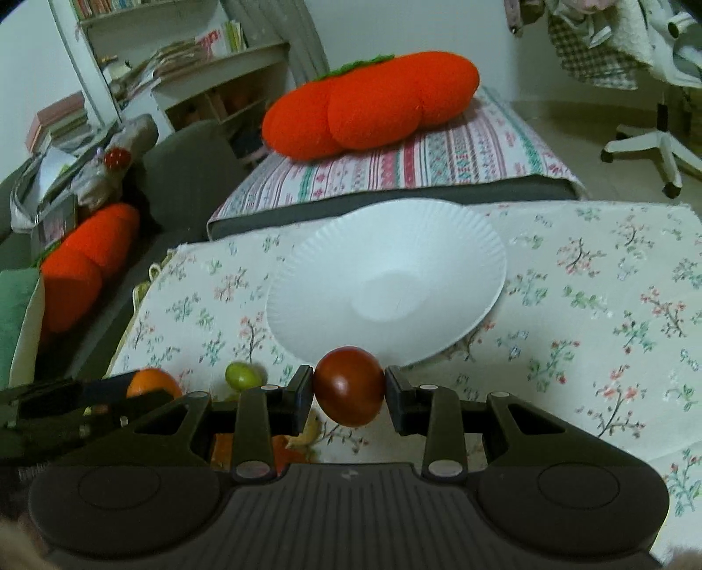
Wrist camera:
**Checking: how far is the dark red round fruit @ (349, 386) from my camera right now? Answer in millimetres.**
Roughly 130 mm.

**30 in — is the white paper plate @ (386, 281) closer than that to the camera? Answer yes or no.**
yes

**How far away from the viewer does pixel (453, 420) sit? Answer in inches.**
The camera is 3.0 in from pixel (453, 420).

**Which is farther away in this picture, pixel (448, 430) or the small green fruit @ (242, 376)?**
The small green fruit @ (242, 376) lies farther out.

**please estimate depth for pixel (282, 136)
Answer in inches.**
16.9 in from the camera.

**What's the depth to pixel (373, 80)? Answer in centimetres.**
Roughly 35.8 cm from the viewpoint.

